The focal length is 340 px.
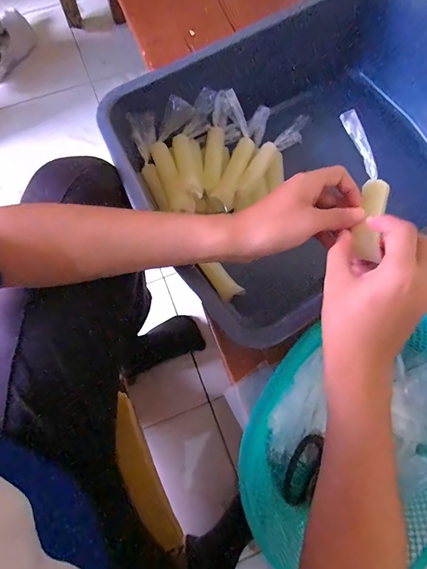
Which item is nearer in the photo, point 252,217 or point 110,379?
point 252,217

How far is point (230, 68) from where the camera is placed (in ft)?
1.50

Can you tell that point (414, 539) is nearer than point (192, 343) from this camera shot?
Yes

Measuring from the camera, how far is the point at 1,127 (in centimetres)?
94.0

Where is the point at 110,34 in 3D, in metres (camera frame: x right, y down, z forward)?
(-0.305, -0.741, 1.007)

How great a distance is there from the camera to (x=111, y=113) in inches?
17.36

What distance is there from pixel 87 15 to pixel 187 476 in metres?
1.32

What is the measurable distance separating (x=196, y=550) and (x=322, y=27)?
0.90m

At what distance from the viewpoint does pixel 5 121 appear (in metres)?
0.94

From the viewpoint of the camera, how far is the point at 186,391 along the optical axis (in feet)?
2.47

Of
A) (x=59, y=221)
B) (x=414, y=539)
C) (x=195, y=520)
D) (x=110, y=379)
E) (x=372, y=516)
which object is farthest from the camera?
(x=195, y=520)

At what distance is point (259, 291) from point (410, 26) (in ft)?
1.39

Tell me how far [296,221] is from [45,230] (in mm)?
222

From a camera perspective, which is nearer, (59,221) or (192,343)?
(59,221)

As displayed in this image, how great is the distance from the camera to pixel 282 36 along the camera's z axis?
0.46 metres

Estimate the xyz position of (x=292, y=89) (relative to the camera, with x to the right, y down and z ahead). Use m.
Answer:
(0.120, -0.294, 0.513)

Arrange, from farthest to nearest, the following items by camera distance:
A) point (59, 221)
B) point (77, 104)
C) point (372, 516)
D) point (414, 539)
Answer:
point (77, 104)
point (414, 539)
point (59, 221)
point (372, 516)

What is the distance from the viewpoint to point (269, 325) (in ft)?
1.57

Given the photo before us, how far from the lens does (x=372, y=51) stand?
0.49 metres

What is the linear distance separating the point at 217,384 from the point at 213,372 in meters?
0.03

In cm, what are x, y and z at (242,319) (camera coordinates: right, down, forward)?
(4.1, 5.0, 48.6)

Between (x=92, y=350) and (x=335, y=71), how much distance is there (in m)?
0.54

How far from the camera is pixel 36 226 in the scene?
0.31 m
